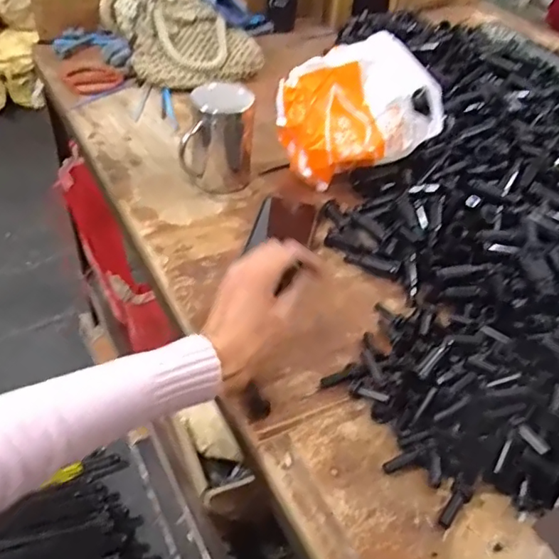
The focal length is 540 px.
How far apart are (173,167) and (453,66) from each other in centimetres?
51.1

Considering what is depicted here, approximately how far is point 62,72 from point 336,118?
0.523m

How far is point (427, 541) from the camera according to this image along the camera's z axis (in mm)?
420

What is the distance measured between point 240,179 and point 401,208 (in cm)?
21.4

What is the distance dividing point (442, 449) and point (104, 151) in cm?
57.8

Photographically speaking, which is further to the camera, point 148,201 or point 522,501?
point 148,201

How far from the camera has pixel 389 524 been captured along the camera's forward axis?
425mm

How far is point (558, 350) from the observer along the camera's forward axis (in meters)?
0.514

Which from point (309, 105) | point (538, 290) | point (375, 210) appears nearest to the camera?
point (538, 290)

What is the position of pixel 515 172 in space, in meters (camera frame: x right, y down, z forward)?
(0.308, -0.140, 0.706)

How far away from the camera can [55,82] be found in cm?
89.4

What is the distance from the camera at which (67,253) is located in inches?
62.53

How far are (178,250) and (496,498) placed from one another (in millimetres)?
408

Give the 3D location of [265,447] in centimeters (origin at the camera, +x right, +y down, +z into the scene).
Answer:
(-1.2, 14.3, 46.1)

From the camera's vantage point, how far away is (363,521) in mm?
424

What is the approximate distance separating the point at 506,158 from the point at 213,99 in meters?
0.392

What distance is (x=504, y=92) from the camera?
2.748 feet

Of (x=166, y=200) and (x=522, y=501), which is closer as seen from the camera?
(x=522, y=501)

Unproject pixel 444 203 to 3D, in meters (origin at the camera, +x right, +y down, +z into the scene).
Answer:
(0.201, -0.093, 0.661)

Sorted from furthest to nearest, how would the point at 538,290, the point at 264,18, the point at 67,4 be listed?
the point at 264,18 → the point at 67,4 → the point at 538,290

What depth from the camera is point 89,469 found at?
115.5 centimetres

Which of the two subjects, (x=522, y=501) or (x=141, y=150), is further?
(x=141, y=150)

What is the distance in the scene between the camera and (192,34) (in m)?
0.954
